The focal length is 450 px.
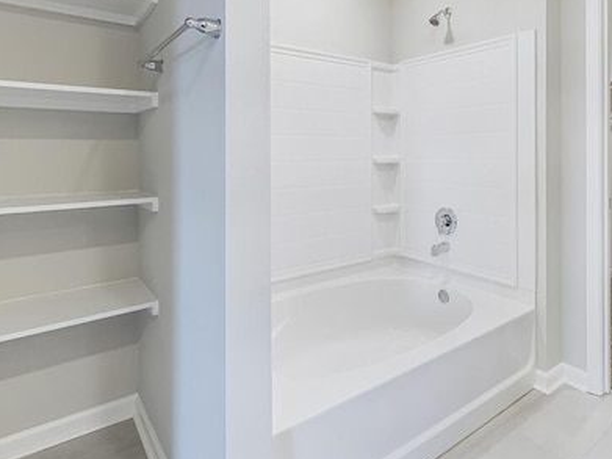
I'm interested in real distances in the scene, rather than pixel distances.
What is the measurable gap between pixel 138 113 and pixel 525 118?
190 centimetres

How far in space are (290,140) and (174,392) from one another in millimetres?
1477

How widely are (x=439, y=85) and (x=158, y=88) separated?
1.65 m

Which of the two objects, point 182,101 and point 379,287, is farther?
point 379,287

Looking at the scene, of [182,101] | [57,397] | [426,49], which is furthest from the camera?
[426,49]

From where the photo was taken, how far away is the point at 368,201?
2.95 m

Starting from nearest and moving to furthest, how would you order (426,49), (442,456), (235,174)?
1. (235,174)
2. (442,456)
3. (426,49)

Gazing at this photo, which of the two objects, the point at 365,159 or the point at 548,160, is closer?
the point at 548,160

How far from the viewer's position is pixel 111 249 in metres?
2.17

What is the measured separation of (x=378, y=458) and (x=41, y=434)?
56.5 inches

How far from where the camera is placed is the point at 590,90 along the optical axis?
2.02 m

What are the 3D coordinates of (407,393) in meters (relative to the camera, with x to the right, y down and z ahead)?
(0.40, 0.64, 1.70)

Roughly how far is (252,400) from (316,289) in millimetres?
1524

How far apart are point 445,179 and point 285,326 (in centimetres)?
131

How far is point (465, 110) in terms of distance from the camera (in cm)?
252

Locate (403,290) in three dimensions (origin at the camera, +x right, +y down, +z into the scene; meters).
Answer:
(0.64, 0.40, 2.85)

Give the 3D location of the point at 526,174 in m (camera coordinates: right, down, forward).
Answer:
(1.17, -0.29, 2.22)

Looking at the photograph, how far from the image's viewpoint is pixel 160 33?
175 centimetres

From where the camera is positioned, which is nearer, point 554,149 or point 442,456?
point 442,456

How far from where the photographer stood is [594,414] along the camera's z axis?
1967 mm

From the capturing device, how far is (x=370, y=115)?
289 cm

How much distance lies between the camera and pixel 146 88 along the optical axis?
2.06 m

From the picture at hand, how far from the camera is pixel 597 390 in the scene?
6.92 feet
